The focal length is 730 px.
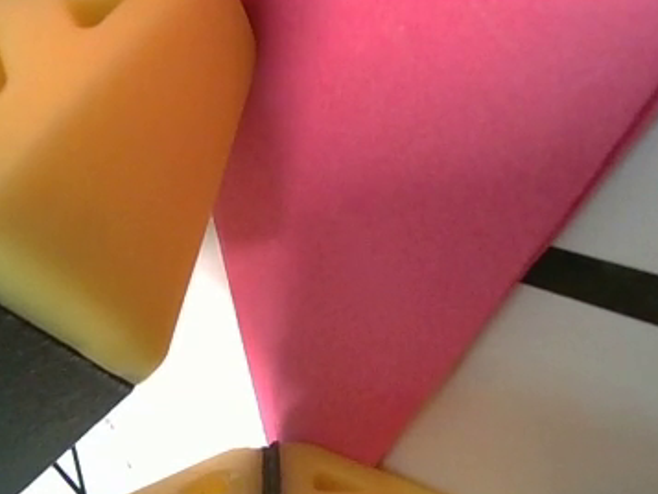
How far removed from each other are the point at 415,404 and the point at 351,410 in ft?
0.034

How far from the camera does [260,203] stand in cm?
8.2

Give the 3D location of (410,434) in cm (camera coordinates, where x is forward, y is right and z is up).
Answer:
(7.9, 0.8, -2.0)

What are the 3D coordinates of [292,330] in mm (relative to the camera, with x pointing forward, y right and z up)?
(86, -4, -10)

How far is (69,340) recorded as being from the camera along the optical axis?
6.0 cm

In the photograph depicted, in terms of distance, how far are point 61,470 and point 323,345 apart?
13.9 cm

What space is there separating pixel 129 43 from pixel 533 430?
0.048 meters

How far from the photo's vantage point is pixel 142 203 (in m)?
0.061

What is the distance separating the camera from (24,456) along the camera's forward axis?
0.235ft

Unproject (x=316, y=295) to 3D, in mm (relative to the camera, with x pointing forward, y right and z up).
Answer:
(80, -2, -5)

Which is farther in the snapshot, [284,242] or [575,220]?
[284,242]

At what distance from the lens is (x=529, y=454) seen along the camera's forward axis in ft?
0.221

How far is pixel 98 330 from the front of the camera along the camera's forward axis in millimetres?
61

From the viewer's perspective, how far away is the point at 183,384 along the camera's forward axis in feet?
0.383

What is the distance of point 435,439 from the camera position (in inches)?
2.98

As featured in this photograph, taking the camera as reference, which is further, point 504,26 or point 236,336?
point 236,336

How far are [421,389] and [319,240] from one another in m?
0.018

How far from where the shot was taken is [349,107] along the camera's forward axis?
0.221ft

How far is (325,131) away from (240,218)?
0.068 feet
